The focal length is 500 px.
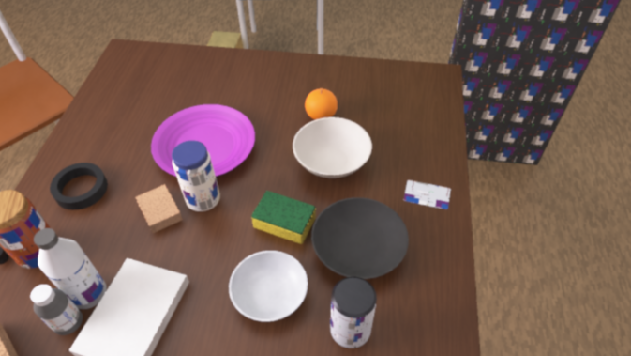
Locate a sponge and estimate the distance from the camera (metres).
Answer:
(283,217), 0.922 metres

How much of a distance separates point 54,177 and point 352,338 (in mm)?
675

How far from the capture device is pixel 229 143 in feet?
3.58

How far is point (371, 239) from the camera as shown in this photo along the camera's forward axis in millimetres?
930

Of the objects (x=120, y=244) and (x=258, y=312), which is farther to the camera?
(x=120, y=244)

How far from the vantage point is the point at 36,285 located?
0.88 metres

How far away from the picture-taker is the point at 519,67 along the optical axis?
73.98 inches

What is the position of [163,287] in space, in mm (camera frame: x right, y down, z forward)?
(-258, 186, 846)

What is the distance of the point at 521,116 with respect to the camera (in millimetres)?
2056

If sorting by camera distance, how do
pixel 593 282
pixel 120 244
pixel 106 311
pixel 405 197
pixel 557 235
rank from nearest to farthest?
pixel 106 311, pixel 120 244, pixel 405 197, pixel 593 282, pixel 557 235

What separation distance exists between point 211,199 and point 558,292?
146.8cm

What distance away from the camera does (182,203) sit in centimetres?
99.3

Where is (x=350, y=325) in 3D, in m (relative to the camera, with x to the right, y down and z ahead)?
(0.051, 0.216, 0.731)

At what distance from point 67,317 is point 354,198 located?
0.53 m

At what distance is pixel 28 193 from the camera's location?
1013 millimetres

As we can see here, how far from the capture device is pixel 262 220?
0.92m

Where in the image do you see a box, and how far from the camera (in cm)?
(130,317), 81.2 cm

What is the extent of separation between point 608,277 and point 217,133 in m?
1.61

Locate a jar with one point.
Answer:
(196, 175)

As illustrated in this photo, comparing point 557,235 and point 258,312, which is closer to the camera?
point 258,312
